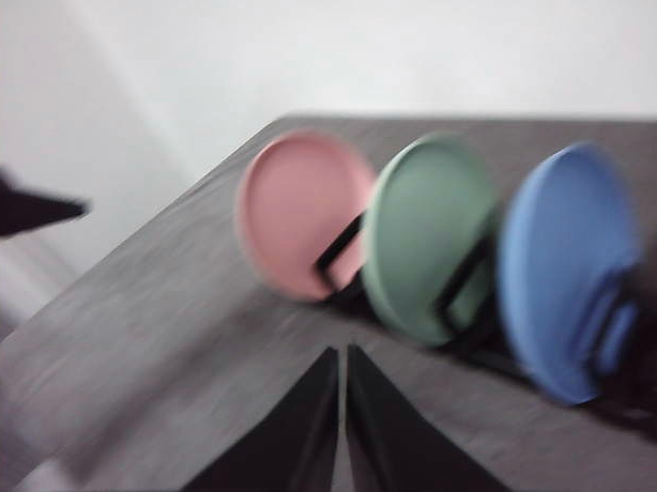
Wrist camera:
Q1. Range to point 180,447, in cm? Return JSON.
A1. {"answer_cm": 52.2}

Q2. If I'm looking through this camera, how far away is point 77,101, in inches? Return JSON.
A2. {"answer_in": 57.2}

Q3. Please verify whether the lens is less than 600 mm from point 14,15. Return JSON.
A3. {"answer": false}

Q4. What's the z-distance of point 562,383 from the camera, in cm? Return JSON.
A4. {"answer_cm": 36.0}

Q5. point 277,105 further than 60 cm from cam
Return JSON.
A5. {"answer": true}

